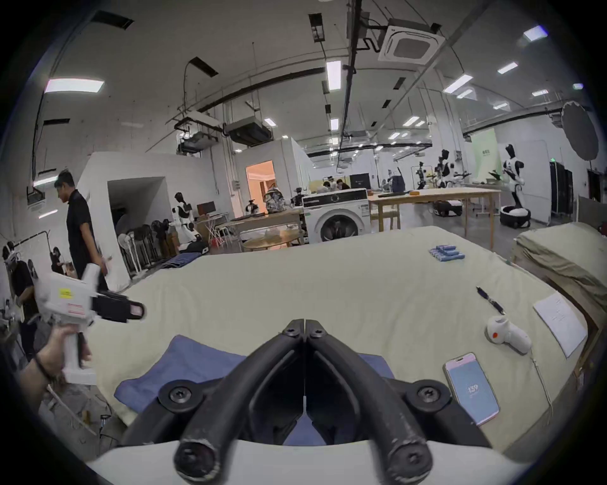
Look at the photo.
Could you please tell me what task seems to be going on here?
Handling or folding blue cloth
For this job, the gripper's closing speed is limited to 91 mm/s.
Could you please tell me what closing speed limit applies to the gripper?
91 mm/s
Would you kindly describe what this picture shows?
A black gripper reaches over a pale green covered surface with a blue cloth, a phone, a pen and paper on it, in a large indoor workspace with robots, a washing machine and a man standing at the left.
what depth is point (436,114) at
roughly 409 centimetres
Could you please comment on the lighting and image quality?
Bright overhead lights, strong fisheye distortion
